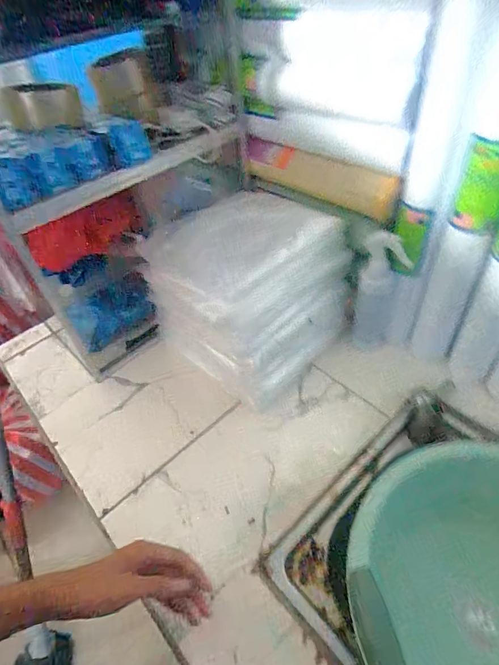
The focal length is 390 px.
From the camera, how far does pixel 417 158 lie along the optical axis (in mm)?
493

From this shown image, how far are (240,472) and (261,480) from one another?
0.03 metres

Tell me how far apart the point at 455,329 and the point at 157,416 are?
48.9 centimetres

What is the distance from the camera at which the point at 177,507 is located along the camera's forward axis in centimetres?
52.3

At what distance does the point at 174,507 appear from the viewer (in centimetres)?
52.4

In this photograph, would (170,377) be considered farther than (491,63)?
Yes

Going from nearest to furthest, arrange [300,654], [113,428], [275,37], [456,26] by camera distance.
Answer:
[456,26]
[300,654]
[275,37]
[113,428]

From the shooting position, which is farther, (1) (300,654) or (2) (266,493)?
(2) (266,493)

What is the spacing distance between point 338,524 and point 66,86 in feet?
2.38

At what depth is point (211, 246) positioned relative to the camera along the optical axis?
0.65 metres

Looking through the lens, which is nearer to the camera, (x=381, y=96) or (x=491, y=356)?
(x=491, y=356)

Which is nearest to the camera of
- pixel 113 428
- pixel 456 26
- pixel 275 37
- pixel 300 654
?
pixel 456 26

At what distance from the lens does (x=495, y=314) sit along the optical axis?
542mm

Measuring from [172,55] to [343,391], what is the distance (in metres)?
0.68

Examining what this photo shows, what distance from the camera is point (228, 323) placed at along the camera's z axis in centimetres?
52.0

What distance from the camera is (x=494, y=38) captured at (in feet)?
1.23

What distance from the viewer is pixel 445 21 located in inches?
14.69

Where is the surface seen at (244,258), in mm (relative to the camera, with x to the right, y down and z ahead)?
(-8, -126, 653)

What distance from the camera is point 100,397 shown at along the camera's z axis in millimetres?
674

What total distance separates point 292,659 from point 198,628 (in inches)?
4.21

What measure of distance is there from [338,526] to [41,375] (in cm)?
57.5

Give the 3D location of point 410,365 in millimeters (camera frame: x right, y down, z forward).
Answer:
(269, 54, 648)

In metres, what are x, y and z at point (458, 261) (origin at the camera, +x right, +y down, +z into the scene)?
(0.282, -0.095, 0.524)
